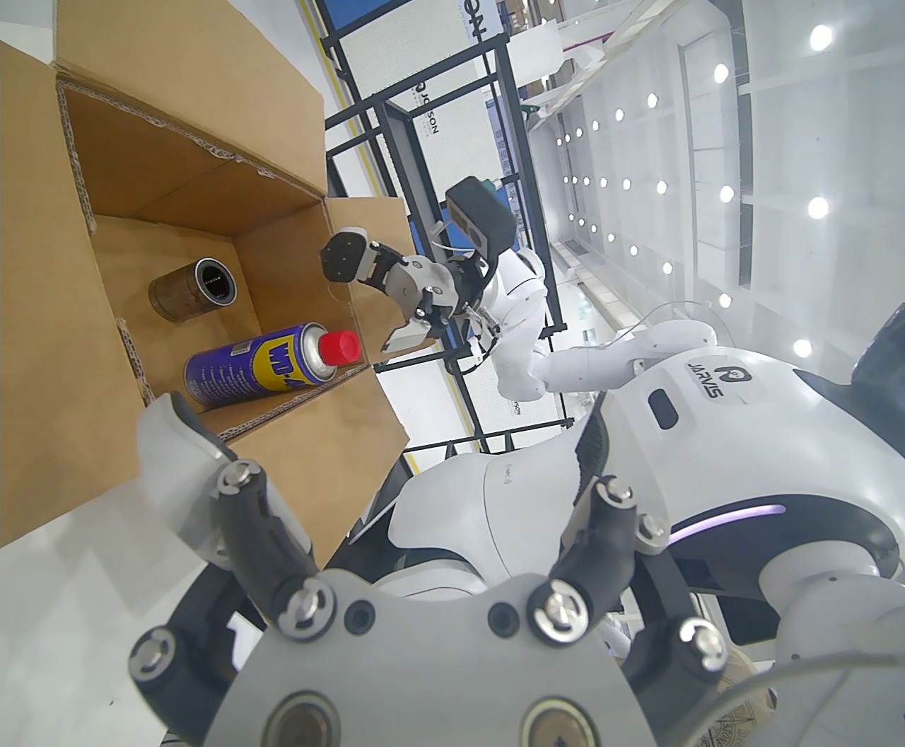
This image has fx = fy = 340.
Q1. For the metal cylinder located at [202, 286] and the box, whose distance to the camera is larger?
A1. the metal cylinder

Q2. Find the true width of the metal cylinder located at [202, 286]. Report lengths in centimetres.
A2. Around 5.0 cm across.

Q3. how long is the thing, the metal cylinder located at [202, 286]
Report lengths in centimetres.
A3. 8.4 cm.

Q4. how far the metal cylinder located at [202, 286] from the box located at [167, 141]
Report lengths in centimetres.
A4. approx 12.6 cm

